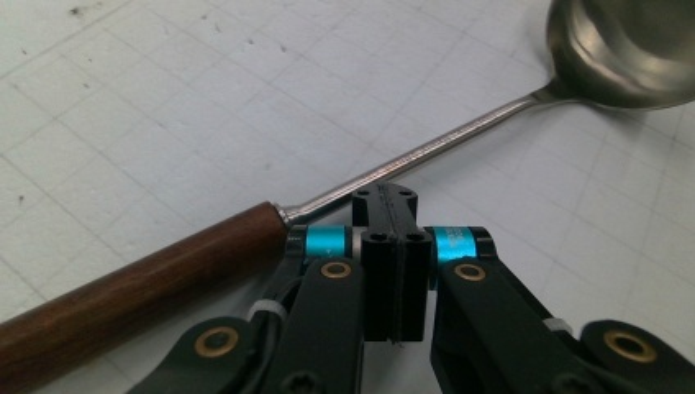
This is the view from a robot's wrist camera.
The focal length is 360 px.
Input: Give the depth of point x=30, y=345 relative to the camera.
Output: Approximately 8.4 centimetres.
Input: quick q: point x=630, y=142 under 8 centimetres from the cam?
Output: No.
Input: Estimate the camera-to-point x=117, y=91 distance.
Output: Approximately 13.2 centimetres.
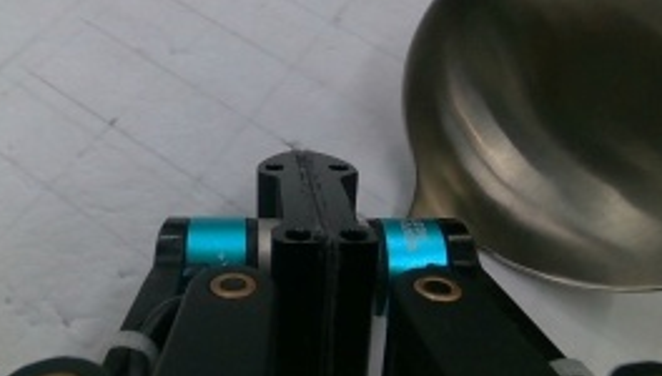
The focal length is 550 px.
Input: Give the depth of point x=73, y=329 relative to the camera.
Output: Approximately 9.3 centimetres.
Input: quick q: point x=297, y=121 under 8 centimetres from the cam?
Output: No.
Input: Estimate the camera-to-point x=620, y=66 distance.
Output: Approximately 10.0 centimetres.
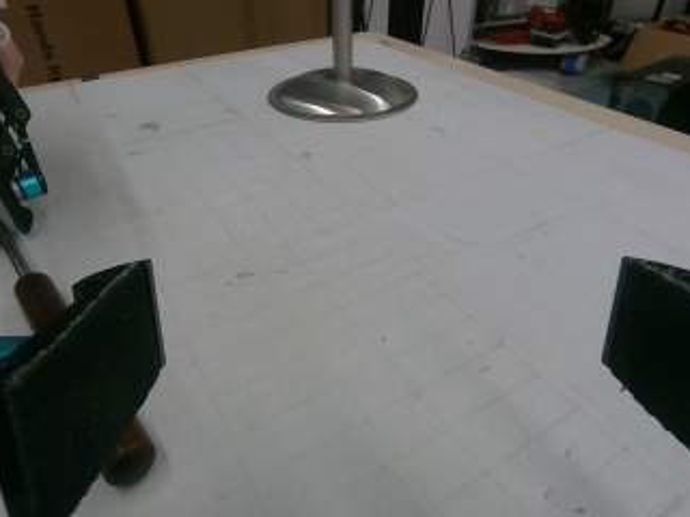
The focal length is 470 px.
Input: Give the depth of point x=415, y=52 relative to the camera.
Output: Approximately 60.1 centimetres.
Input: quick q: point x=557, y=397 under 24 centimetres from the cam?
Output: Yes.
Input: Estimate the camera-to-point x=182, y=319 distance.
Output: Approximately 22.2 centimetres.
